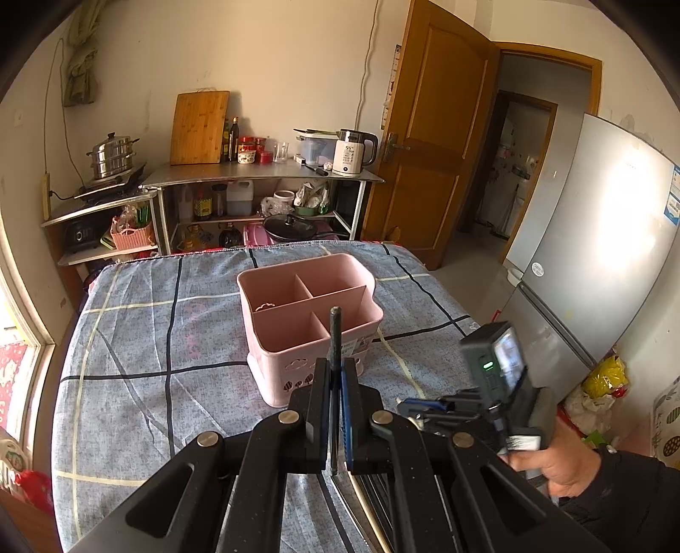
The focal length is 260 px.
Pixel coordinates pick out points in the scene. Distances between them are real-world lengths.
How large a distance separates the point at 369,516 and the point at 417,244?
5.968ft

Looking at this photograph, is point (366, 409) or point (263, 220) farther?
point (263, 220)

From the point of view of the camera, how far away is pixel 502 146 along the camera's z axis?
2.50m

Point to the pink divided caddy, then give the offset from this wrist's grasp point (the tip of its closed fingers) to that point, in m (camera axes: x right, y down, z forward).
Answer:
[310,315], offset (-0.029, -0.015, 0.161)

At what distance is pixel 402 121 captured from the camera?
116.9 cm

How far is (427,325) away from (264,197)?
1.38 metres

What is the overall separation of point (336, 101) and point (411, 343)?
155.5 centimetres

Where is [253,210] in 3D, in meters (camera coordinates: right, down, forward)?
(-0.502, -0.524, 1.459)

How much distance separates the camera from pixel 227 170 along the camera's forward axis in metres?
1.10

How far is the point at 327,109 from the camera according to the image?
130.0cm

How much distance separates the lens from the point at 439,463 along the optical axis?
64 mm

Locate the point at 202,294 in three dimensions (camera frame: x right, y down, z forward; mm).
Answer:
(-240, -7, 426)

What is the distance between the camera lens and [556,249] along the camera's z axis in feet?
2.29

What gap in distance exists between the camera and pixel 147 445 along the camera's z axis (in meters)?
0.21

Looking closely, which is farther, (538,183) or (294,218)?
(538,183)

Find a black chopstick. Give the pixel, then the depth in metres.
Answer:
(334, 336), 0.122 metres

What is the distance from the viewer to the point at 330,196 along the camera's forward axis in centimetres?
158.8

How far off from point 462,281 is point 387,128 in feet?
4.65

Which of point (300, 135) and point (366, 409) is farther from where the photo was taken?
point (300, 135)
